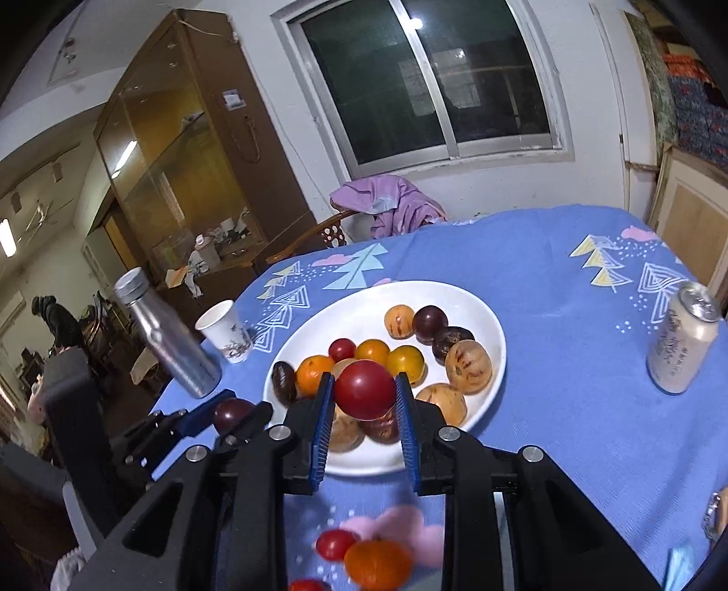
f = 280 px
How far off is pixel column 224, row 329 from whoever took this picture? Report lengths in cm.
38.0 cm
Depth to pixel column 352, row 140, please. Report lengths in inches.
51.4 in
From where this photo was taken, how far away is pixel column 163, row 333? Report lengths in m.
0.313 m
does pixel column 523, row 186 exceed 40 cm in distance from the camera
yes
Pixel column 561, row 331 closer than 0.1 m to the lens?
no
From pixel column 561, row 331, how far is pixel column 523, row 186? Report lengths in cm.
110.0 cm
